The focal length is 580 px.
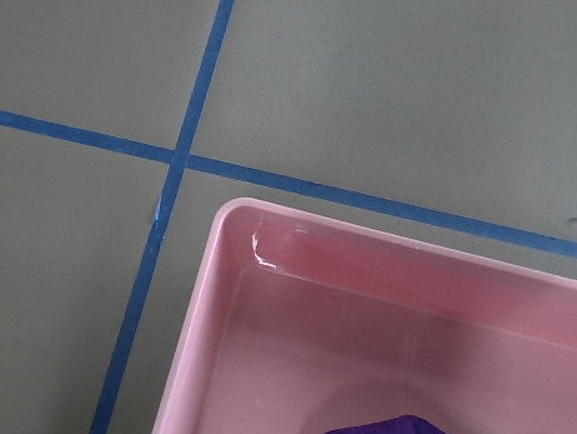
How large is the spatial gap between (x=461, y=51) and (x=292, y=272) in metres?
0.199

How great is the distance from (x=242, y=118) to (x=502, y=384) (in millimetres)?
235

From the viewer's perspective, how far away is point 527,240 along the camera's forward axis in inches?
14.89

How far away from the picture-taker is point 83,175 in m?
0.375

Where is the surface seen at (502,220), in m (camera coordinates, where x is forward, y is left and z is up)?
(0.381, -0.139, -0.003)

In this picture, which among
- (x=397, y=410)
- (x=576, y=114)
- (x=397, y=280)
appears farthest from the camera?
(x=576, y=114)

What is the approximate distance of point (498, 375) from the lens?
35.0 cm

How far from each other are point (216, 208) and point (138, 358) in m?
0.106

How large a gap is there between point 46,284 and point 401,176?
9.37 inches

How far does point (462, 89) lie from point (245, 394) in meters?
0.251

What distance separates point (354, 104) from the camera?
1.310 feet

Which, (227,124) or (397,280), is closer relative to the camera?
(397,280)

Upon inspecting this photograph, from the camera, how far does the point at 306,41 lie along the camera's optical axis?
411mm

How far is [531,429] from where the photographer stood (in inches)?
13.46

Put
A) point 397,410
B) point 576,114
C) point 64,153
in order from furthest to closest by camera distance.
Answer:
point 576,114 → point 64,153 → point 397,410

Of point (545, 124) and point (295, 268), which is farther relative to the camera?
point (545, 124)

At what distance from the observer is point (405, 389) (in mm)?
345

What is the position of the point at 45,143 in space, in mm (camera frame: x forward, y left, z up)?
(380, 162, 49)

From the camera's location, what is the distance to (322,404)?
340 millimetres

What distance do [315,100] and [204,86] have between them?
0.251 feet

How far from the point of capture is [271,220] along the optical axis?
0.278m

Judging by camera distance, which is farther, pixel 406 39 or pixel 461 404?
pixel 406 39

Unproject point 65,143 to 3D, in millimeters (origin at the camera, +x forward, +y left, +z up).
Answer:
(381, 148, 49)
